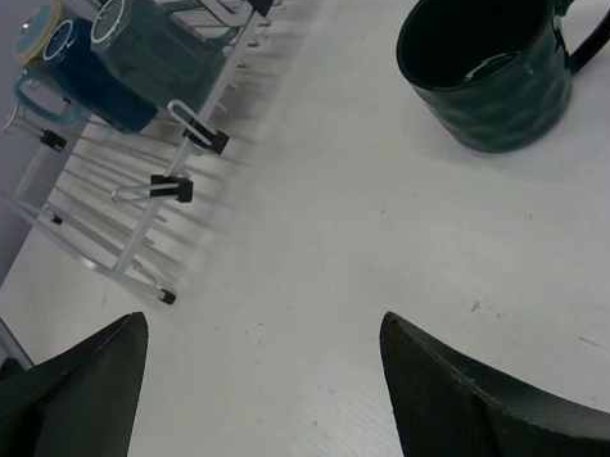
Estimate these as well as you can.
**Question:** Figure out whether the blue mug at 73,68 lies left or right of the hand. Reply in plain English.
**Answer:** Left!

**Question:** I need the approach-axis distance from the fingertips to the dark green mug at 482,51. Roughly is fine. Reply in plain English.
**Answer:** 0.25 metres more.

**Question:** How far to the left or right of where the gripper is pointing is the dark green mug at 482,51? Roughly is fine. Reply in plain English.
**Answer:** 0.15 metres to the right, approximately.

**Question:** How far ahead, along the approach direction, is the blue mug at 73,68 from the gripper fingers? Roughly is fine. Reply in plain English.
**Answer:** The blue mug at 73,68: 0.36 metres.

